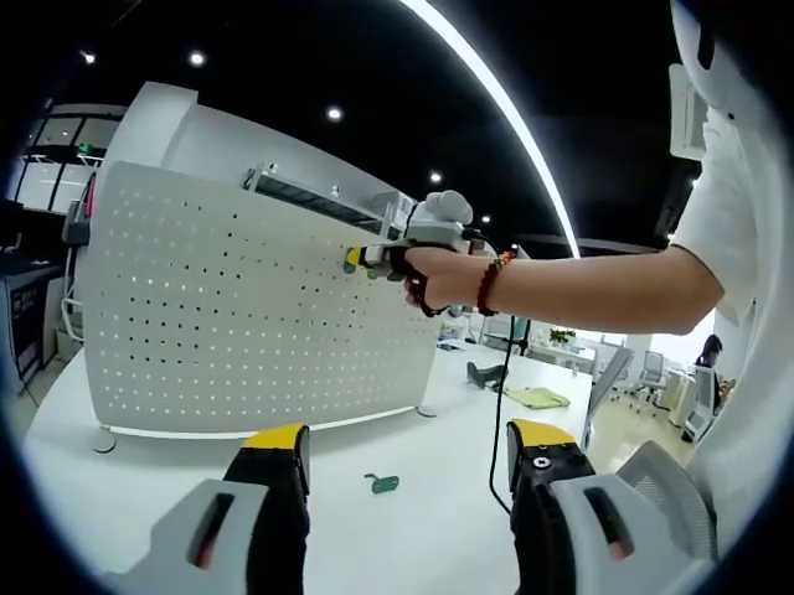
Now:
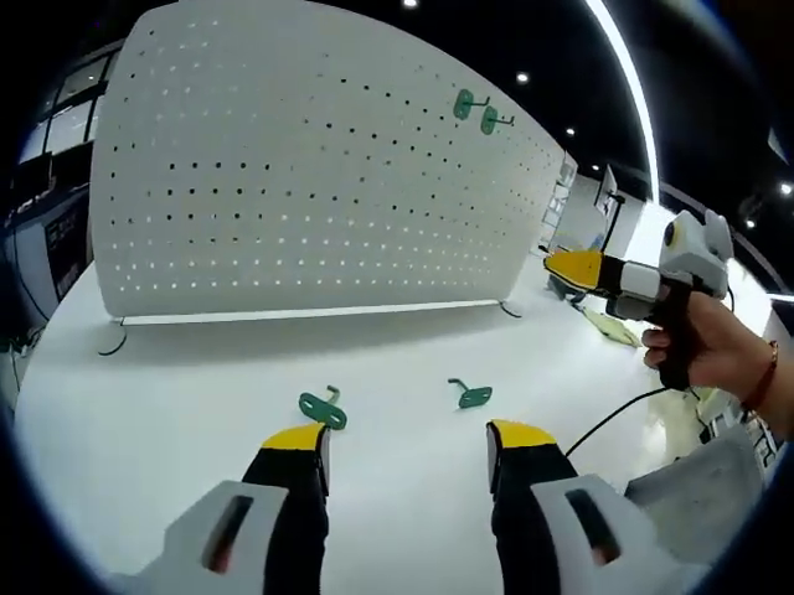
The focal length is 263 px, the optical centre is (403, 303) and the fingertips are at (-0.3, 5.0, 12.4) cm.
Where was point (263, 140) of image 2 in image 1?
[211, 288]
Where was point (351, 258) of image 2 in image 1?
[281, 379]
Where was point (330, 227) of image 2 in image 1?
[263, 356]
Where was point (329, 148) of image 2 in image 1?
[257, 297]
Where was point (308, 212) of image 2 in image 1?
[246, 346]
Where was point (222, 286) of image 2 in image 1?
[186, 407]
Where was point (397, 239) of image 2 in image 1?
[314, 362]
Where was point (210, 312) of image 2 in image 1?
[176, 431]
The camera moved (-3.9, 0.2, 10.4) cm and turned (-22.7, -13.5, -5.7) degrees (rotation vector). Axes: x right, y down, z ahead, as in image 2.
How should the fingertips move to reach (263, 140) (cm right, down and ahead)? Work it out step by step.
Match in image 1: (211, 288)
Lens distortion: too large to triangulate
Depth by eye ≈ 18.5 cm
Right of the camera ≈ -13.1 cm
Down from the camera ≈ -15.2 cm
From the fingertips = (right, down, depth) - fingertips = (-13.1, -15.2, 18.5) - (-0.3, 5.0, 12.4) = (-12.8, -20.2, 6.1) cm
Between the fingers? no
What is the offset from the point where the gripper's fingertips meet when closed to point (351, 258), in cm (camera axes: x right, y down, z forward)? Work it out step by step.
Match in image 1: (281, 379)
Lens distortion: too large to triangulate
Depth by eye ≈ 31.2 cm
Right of the camera ≈ -6.3 cm
Down from the camera ≈ -5.5 cm
From the fingertips = (right, down, depth) - fingertips = (-6.3, -5.5, 31.2) - (-0.3, 5.0, 12.4) = (-6.0, -10.5, 18.8) cm
Between the fingers? no
